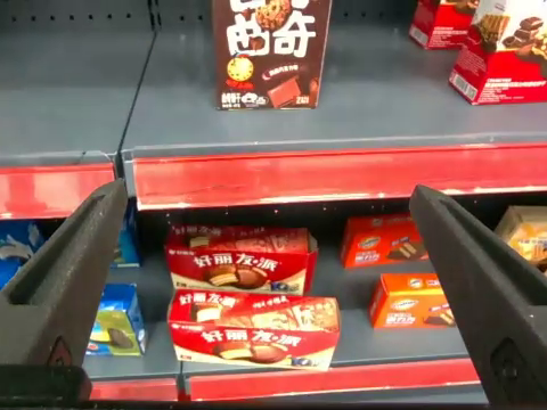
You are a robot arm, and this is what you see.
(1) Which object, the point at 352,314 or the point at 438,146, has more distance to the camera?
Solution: The point at 352,314
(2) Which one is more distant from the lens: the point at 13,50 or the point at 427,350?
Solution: The point at 427,350
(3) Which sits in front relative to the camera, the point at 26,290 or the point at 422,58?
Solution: The point at 26,290
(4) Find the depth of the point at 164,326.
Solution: Around 629 mm
